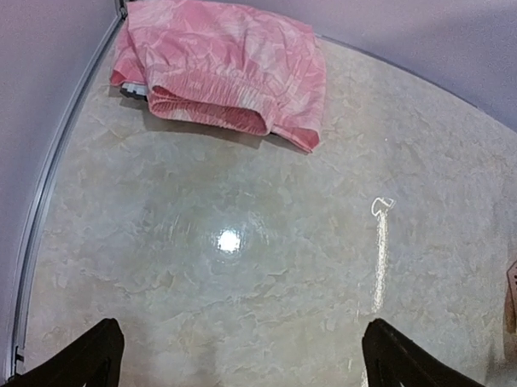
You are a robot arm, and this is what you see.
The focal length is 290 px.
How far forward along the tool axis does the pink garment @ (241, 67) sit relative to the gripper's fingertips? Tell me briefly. The pink garment: 32cm.
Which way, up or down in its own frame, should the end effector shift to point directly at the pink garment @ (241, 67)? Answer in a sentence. Move up.
